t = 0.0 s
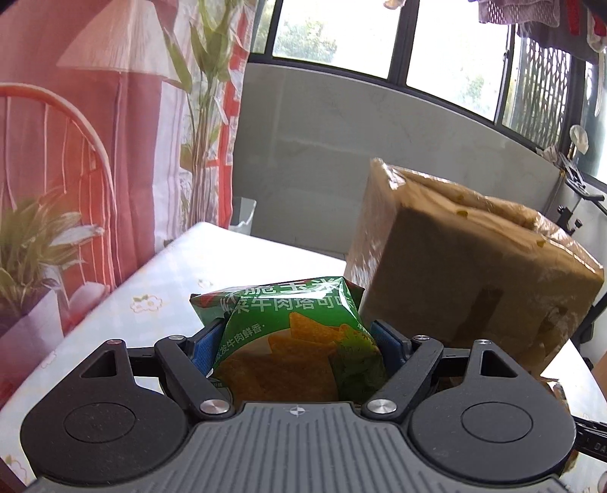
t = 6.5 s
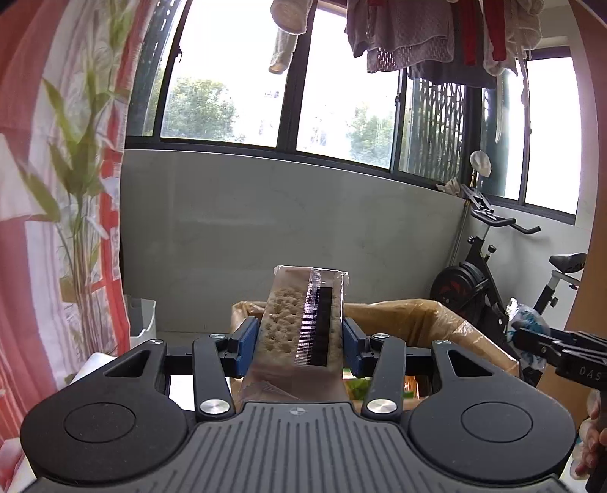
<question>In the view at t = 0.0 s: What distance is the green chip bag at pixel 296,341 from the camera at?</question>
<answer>That's 4.4 inches.</answer>
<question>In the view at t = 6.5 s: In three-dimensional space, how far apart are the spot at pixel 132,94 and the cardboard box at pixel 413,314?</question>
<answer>Estimated: 67.5 inches.</answer>
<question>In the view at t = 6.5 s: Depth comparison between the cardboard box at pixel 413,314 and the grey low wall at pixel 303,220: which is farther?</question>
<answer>It's the grey low wall.</answer>
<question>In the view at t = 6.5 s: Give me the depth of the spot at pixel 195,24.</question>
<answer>Estimated at 44.9 inches.</answer>
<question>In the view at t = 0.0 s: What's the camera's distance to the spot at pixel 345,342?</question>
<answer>4.4 inches.</answer>
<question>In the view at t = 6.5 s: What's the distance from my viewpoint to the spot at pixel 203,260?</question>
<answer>It's roughly 56.4 inches from the lens.</answer>
